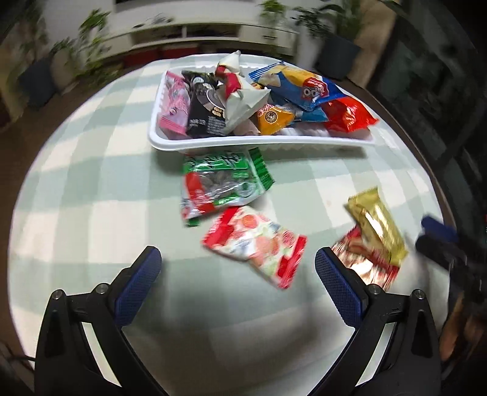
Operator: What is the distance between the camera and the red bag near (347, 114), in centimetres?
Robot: Somewhere near 19 centimetres.
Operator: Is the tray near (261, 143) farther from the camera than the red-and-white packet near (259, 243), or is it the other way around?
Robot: The tray is more distant.
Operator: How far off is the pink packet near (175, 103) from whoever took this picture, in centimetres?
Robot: 17 centimetres or so.
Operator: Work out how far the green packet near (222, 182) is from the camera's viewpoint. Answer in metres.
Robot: It's about 0.15 metres away.
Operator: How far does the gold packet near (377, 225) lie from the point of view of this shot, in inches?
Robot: 5 inches from the camera.
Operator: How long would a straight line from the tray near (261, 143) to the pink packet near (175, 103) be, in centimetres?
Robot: approx 10 centimetres
